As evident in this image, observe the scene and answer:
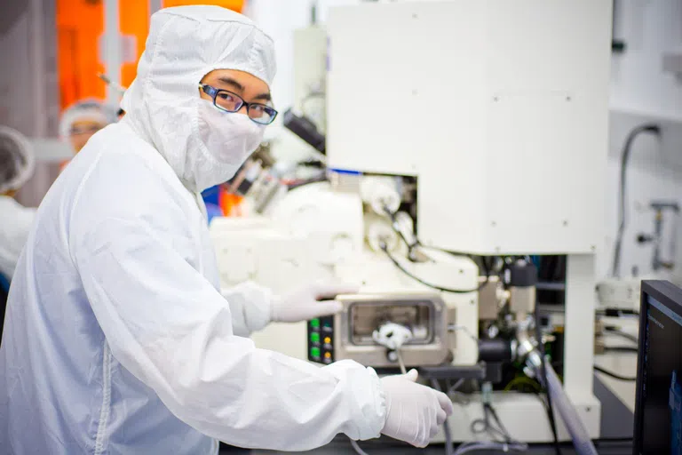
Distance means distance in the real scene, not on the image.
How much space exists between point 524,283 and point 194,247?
87 cm

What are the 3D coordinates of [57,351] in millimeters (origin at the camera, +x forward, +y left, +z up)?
(875, 427, -187)

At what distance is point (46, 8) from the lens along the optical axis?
3.67m

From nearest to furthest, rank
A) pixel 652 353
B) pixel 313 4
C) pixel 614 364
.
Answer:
pixel 652 353
pixel 614 364
pixel 313 4

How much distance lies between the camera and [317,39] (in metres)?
2.71

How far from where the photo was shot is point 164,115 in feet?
3.08

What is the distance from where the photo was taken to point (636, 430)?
2.71 ft

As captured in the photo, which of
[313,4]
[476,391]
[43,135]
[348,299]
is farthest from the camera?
[43,135]

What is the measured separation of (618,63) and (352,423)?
2.50 m

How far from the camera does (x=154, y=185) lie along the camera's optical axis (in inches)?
33.1

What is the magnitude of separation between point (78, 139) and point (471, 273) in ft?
6.14

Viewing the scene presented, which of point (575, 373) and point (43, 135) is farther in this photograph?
point (43, 135)

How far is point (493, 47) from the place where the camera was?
1362mm

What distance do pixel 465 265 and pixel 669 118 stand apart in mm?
1788

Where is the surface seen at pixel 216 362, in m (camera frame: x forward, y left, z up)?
(0.76, 0.16, -0.18)

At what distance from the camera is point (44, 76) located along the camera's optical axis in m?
3.69

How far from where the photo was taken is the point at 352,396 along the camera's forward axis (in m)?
0.82

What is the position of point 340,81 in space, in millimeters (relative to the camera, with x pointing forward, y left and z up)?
(1710, 1, 430)

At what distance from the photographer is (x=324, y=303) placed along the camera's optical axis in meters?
1.28

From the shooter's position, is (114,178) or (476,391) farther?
(476,391)

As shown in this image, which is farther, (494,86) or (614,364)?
(614,364)

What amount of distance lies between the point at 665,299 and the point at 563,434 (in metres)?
0.85

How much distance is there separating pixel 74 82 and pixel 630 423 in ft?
11.9
